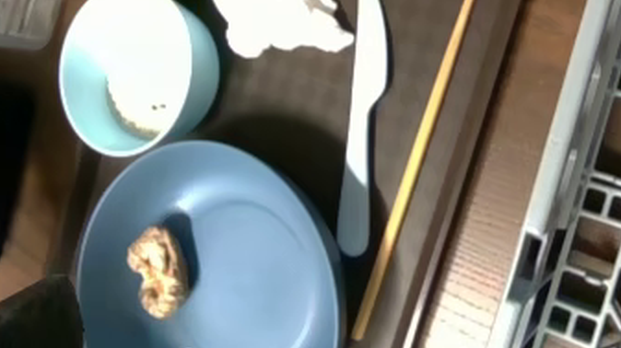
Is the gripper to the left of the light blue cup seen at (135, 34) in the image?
No.
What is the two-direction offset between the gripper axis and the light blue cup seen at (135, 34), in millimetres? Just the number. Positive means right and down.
[-195, 63]
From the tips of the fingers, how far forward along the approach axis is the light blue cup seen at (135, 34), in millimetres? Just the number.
353
